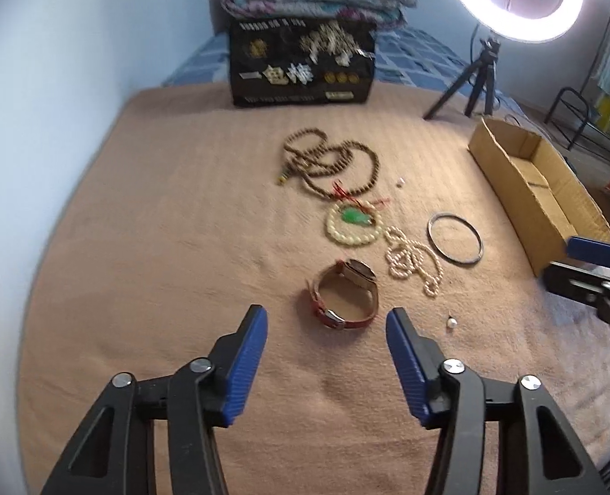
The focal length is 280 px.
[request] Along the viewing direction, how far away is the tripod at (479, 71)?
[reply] Approximately 329 millimeters
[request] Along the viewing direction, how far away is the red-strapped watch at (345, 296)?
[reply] Approximately 233 millimeters
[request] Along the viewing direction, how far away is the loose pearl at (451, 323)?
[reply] Approximately 216 millimeters
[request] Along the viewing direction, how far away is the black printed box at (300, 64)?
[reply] Approximately 359 millimeters
